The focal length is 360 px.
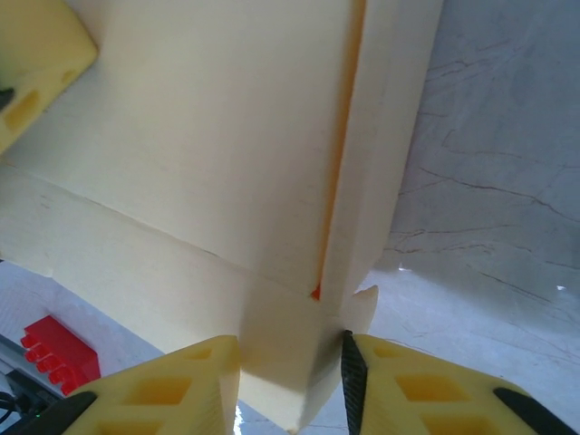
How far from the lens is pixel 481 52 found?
0.08 meters

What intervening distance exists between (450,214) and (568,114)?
0.110ft

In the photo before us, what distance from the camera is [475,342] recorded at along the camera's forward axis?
10.5cm

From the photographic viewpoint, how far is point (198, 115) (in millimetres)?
81

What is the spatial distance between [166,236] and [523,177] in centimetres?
9.2

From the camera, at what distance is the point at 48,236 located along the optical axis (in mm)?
130

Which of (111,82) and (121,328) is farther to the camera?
(121,328)

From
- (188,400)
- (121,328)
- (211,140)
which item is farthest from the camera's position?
(121,328)

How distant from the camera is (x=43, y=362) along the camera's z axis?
0.867 feet

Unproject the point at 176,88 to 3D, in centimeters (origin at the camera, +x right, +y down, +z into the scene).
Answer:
(-2.5, -3.0, 8.2)

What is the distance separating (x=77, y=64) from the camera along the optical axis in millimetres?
82

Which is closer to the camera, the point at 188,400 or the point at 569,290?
the point at 188,400

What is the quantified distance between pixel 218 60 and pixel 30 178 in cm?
9.5

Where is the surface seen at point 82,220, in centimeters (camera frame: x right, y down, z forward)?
(-6.6, 0.1, 11.5)

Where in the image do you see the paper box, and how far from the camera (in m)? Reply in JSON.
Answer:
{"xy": [207, 155], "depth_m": 0.083}

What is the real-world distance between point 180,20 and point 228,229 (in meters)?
0.05

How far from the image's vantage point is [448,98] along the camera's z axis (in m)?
0.09

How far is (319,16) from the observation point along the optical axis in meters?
0.06
